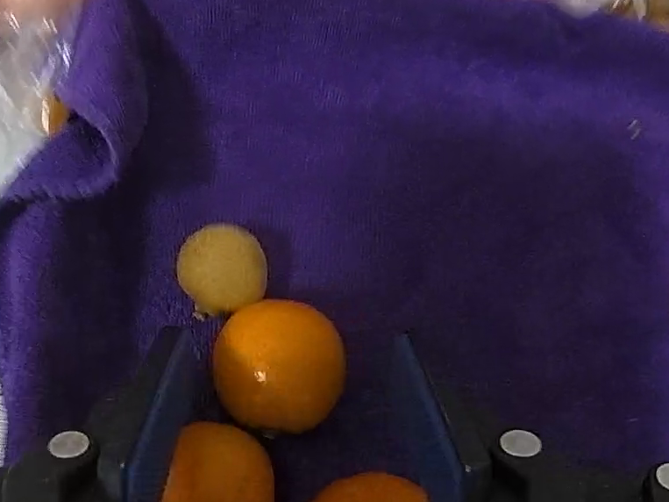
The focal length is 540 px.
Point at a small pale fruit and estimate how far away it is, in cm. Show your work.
Pixel: (222, 266)
Endpoints: (181, 285), (262, 250)
Span in pixels = sqrt((262 - 181)^2 + (285 - 250)^2) = 88 px
True span ≈ 2.3 cm
Distance = focal length * true span / span in pixels = 540 * 2.3 / 88 = 14.1 cm
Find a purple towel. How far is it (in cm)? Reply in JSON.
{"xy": [500, 178], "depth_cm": 18.0}
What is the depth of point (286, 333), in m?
0.119
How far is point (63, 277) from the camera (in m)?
0.130
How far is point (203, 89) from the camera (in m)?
0.185
